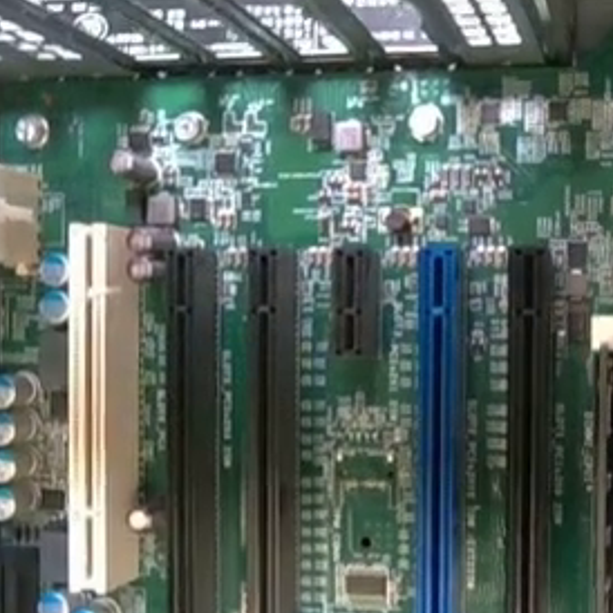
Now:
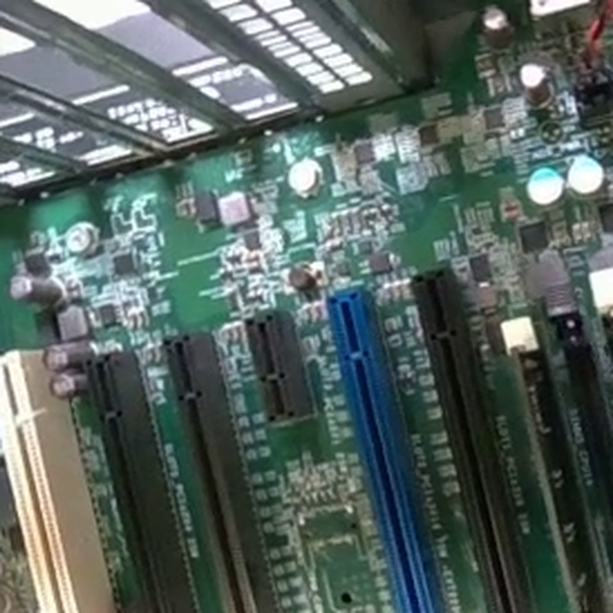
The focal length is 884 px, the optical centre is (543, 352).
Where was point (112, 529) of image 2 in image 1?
[153, 419]
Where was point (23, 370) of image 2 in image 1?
[106, 244]
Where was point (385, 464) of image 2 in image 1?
[440, 422]
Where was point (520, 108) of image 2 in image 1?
out of view
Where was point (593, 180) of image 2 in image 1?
out of view
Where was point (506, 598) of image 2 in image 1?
[526, 582]
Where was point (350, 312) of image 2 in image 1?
[442, 267]
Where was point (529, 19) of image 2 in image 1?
out of view
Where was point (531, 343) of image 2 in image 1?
out of view
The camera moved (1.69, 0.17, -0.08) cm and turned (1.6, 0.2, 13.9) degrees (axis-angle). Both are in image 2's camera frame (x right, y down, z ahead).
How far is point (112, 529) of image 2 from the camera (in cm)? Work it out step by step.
Same point in image 1: (153, 419)
Lens distortion: small
With the camera's turn undone = (153, 419) rotated by (-1.6, -0.2, -13.9) degrees = (178, 536)
Parallax in x = 178 - 112 = 66 px
Pixels from centre = 178 - 543 = -365 px
Depth = (focal length × move right - pixels from centre × move ahead) / parallax = (884 × 1.69 - (-365) × (-0.08)) / 66 = (1493.96 - 29.2) / 66 = 1464.76 / 66 = 22.2 cm
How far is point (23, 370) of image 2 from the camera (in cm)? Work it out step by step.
Same point in image 1: (106, 244)
Lens distortion: too large to triangulate
Depth by eye ≈ 20.2 cm
